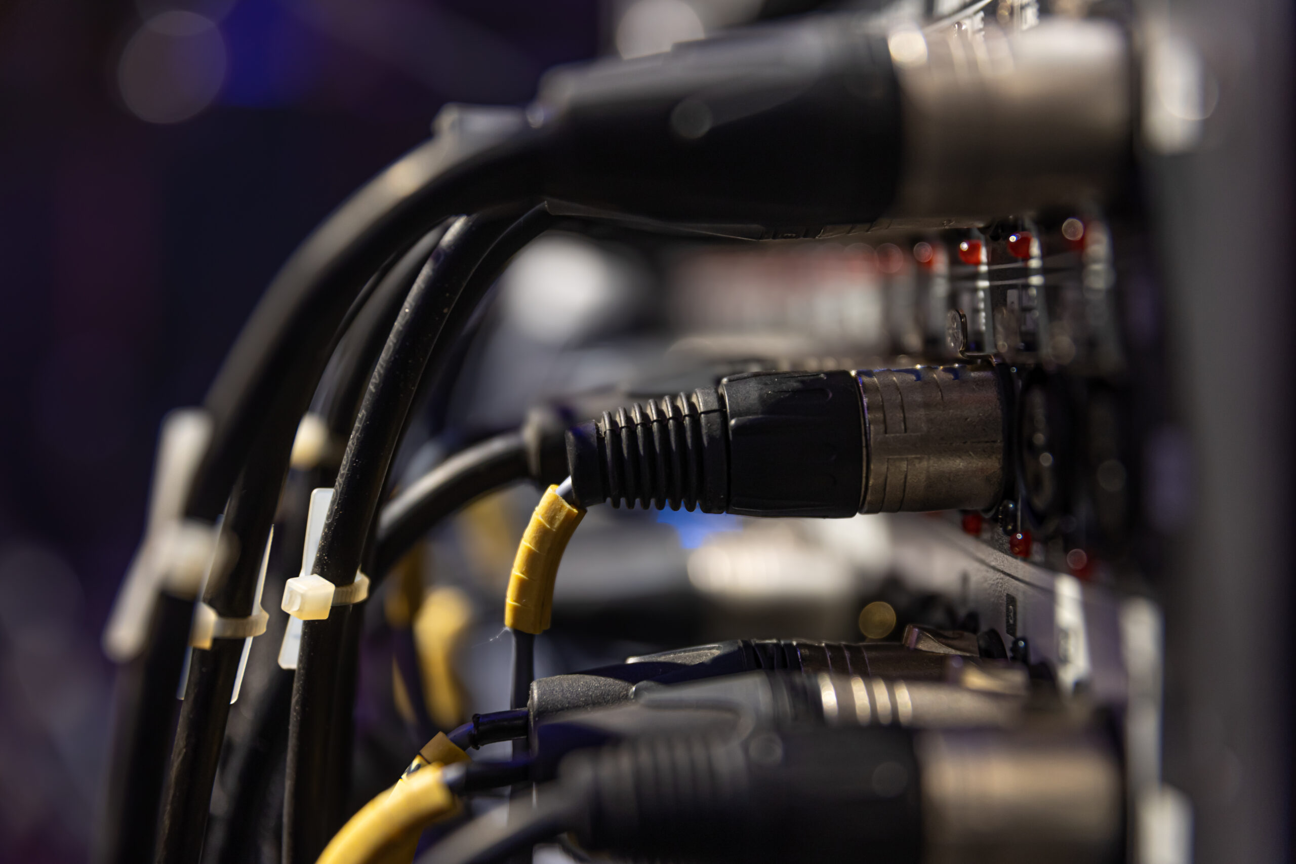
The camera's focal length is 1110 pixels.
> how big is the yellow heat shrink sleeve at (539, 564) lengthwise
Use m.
~0.020 meters
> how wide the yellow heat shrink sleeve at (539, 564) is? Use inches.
~0.2 inches
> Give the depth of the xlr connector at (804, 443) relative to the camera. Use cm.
~13.1 centimeters
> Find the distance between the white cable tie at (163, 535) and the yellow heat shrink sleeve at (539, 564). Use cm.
~4.8 centimeters
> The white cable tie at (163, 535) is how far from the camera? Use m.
~0.141 meters
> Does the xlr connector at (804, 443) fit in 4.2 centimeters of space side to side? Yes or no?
yes
